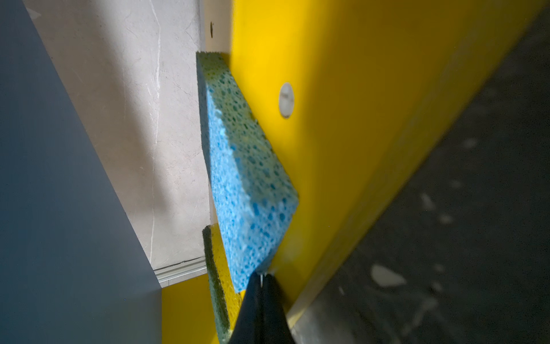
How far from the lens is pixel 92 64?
0.290 meters

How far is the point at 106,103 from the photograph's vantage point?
328 mm

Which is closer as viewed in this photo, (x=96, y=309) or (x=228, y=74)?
(x=228, y=74)

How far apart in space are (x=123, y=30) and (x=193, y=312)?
47.8 centimetres

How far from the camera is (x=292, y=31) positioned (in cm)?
5.2

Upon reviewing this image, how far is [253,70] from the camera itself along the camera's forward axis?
80mm

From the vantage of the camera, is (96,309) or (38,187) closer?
(38,187)

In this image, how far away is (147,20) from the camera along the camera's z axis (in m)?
0.280

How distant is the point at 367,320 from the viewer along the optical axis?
5.6 centimetres

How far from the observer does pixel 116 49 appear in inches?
11.34

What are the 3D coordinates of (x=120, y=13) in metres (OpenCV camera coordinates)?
(-0.195, -0.206, 0.265)

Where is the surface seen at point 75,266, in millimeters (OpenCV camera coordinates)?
(-143, 67, 147)

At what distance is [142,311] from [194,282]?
154 millimetres

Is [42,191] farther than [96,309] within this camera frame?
No

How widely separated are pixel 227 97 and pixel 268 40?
35 millimetres

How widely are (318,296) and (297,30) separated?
0.288ft

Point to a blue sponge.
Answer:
(247, 178)

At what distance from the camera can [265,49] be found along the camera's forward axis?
6.7 centimetres
